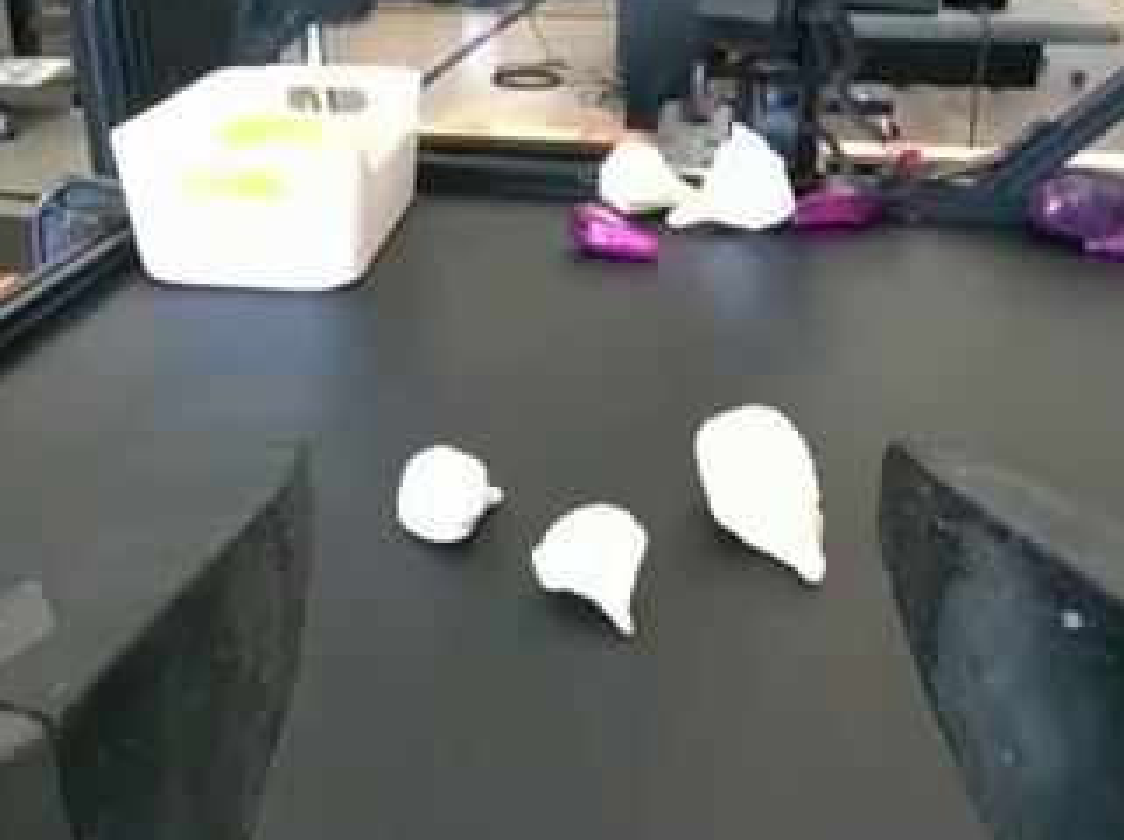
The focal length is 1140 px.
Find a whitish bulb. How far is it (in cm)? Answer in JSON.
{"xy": [586, 558], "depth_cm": 36.3}
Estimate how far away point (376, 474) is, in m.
0.449
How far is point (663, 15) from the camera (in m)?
1.100
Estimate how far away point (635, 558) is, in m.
0.363
